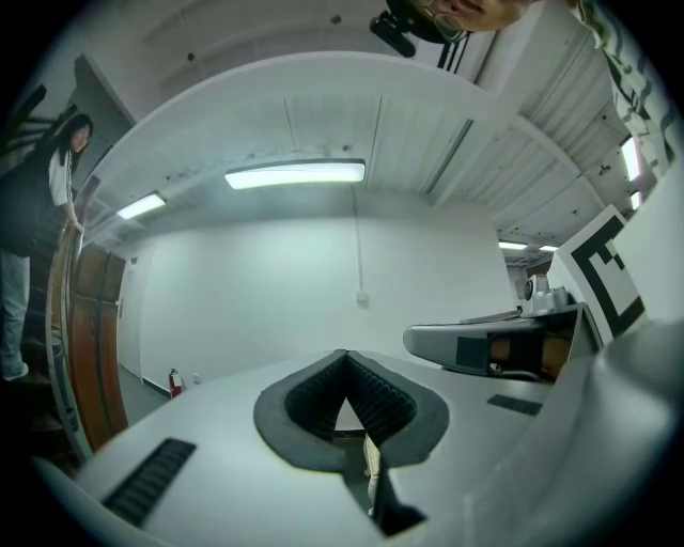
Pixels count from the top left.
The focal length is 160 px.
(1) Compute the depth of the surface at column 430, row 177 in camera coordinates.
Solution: It's roughly 158.9 centimetres from the lens.
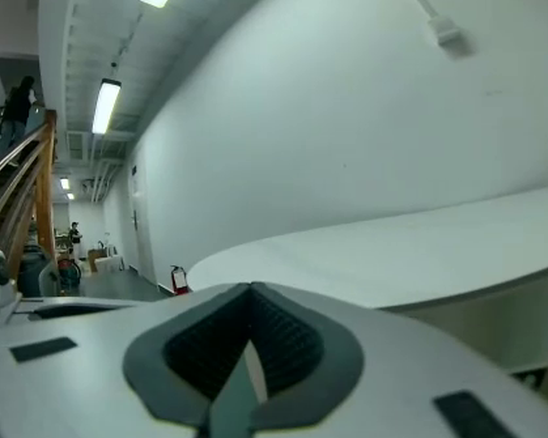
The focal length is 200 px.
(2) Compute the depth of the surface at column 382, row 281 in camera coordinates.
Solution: It's roughly 21.5 centimetres from the lens.
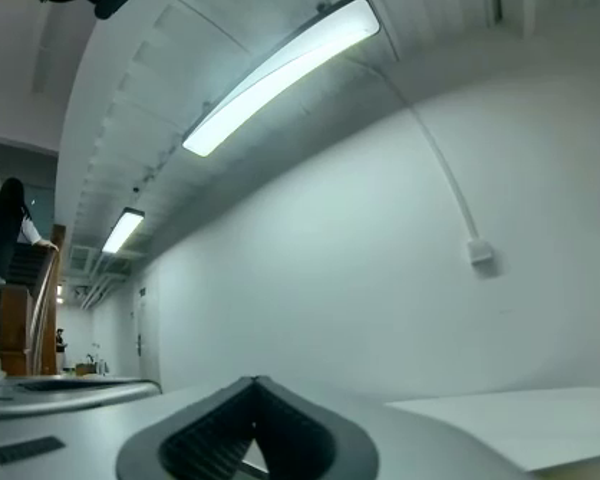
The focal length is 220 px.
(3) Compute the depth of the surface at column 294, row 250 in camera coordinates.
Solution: It's roughly 132.0 centimetres from the lens.
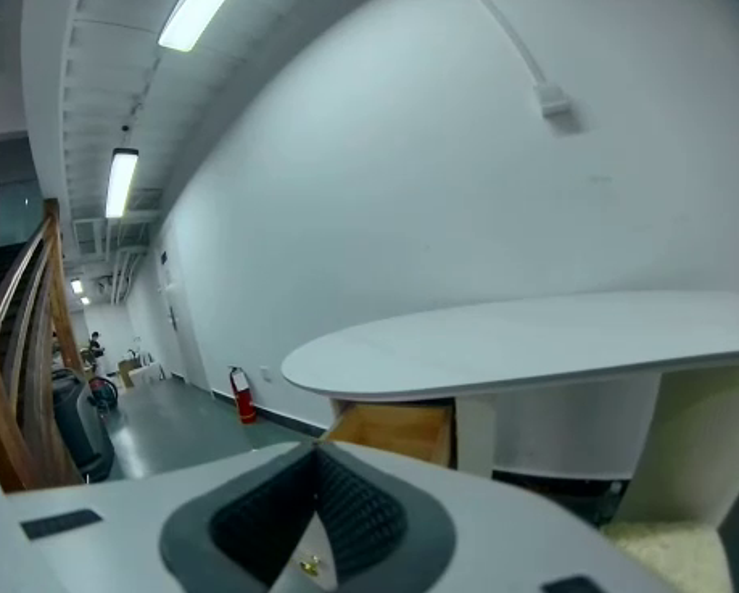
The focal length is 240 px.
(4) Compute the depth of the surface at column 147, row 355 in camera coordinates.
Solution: It's roughly 396.1 centimetres from the lens.
